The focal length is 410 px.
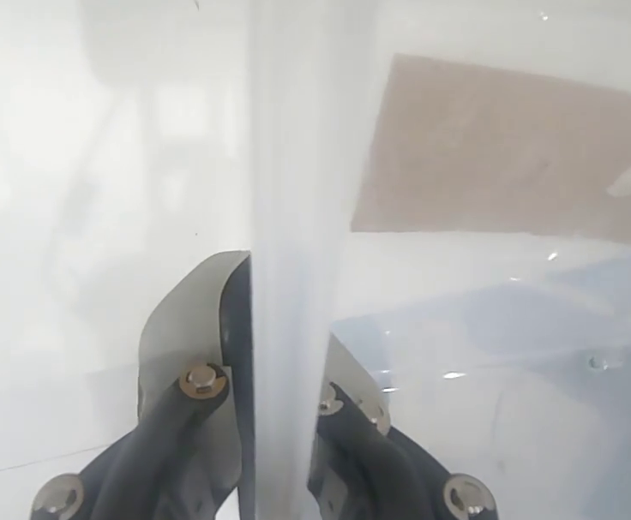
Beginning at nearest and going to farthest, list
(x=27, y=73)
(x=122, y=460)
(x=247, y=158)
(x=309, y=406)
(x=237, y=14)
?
1. (x=122, y=460)
2. (x=309, y=406)
3. (x=27, y=73)
4. (x=237, y=14)
5. (x=247, y=158)

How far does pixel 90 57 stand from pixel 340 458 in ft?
0.523

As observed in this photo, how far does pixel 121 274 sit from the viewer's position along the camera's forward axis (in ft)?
0.585

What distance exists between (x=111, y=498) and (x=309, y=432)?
0.043 m

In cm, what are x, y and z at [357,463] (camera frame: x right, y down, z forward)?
(0.8, 4.0, 7.8)

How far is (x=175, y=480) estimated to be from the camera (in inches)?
2.84

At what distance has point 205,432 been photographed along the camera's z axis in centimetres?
8.3

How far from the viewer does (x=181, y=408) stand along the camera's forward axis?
0.276 ft

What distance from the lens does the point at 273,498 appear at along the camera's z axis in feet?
0.302

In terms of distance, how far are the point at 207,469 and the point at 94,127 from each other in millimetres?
137

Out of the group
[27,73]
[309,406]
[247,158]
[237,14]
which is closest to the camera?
[309,406]

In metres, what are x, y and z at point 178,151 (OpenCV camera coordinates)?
(-0.058, -0.046, 0.172)

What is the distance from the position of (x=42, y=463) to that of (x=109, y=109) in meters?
0.186

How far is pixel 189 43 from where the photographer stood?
15.9cm

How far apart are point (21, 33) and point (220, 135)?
0.079m

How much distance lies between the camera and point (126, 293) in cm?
18.2

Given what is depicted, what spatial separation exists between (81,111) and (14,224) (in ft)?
0.177

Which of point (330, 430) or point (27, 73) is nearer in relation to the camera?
point (330, 430)

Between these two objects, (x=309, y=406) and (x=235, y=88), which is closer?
(x=309, y=406)

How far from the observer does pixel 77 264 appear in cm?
17.0

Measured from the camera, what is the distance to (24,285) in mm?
164

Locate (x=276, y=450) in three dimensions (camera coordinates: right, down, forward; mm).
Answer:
(-9, 45, 93)

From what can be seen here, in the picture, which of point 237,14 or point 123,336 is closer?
point 237,14
